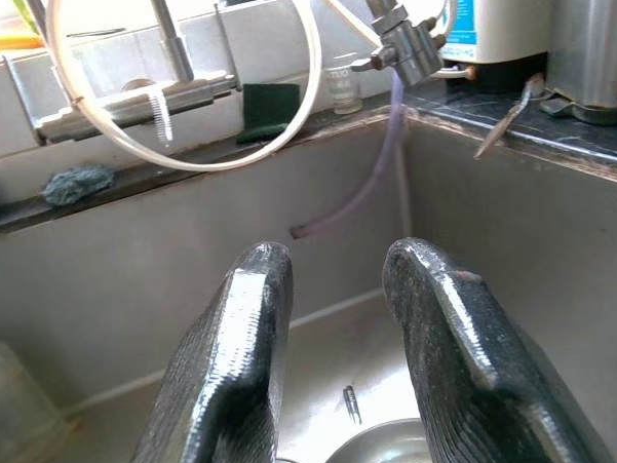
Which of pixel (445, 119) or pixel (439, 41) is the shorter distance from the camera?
pixel (439, 41)
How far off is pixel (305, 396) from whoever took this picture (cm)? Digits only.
42.0
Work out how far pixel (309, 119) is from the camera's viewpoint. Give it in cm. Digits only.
45.1
